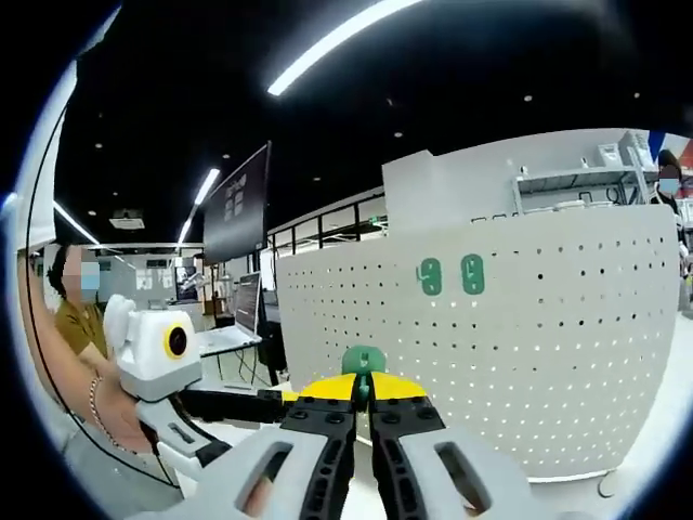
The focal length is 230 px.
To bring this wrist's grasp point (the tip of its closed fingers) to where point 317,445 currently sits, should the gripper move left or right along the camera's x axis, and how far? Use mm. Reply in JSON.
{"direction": "left", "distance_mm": 23}

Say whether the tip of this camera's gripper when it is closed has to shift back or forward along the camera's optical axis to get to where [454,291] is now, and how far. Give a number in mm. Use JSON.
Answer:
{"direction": "forward", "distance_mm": 121}

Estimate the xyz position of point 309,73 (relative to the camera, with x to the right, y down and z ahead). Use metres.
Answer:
(-0.470, -1.793, 1.522)

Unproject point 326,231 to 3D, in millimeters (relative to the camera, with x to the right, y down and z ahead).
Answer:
(-697, -734, 4729)

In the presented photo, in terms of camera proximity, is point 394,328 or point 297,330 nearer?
point 394,328

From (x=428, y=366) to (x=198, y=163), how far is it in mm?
3574

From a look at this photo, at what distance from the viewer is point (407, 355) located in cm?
29.0

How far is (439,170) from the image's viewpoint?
2672mm

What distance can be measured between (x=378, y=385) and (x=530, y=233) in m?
0.212

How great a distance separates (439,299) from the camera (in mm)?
261

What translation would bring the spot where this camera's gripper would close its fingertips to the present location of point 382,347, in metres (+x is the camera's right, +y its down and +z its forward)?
(0.022, 0.062, 0.189)

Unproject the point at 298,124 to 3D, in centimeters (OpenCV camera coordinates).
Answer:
(-71.8, -166.1, 223.4)

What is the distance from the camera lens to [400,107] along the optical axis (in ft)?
6.678

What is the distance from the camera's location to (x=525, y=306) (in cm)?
19.3

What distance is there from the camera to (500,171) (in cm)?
214.5

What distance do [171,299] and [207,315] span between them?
1063 millimetres

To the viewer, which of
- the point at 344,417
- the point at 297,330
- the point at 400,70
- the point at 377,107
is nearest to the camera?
the point at 344,417

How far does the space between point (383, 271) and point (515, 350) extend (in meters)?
0.200

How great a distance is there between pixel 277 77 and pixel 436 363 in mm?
2011

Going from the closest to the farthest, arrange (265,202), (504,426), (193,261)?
(504,426) < (265,202) < (193,261)

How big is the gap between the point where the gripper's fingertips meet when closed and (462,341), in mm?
161

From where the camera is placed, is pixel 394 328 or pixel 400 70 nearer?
pixel 394 328

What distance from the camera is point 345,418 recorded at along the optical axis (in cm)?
6.6

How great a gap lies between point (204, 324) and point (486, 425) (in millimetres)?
4637

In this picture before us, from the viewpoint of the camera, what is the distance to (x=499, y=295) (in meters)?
0.213

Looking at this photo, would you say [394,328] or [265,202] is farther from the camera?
[265,202]

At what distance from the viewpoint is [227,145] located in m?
2.272
